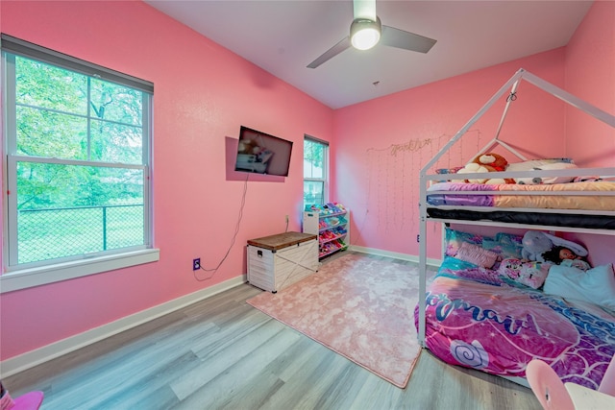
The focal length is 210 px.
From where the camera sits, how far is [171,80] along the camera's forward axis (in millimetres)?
1938

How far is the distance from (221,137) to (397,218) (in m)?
2.78

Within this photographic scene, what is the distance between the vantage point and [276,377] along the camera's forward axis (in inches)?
50.8

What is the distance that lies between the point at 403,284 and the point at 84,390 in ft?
8.84

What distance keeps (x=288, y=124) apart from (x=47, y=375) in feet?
10.4

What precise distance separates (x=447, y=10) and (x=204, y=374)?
3274mm

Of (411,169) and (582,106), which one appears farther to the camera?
(411,169)

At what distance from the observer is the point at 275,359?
1429 mm

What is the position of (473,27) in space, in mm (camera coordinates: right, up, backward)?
(1550, 1662, -2002)

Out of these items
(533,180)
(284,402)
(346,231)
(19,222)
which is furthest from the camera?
(346,231)

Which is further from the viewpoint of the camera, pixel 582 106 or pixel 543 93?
pixel 543 93

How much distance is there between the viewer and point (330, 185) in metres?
4.16

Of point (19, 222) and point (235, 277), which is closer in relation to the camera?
point (19, 222)

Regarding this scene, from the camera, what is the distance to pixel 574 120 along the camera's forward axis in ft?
6.95

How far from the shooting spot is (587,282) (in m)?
1.54

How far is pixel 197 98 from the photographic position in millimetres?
2117

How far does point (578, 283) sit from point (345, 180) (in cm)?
295

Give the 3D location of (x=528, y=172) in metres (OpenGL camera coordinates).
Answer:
(1.19, 0.18, -1.16)

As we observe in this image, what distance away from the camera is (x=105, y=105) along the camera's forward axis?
167 cm

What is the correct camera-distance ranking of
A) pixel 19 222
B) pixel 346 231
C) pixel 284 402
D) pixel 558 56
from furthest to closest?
pixel 346 231 > pixel 558 56 > pixel 19 222 > pixel 284 402

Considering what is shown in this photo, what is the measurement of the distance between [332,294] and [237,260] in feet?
3.79

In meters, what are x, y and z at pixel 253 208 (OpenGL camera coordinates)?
(-0.68, -0.05, -2.69)

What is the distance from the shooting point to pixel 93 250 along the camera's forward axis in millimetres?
1635
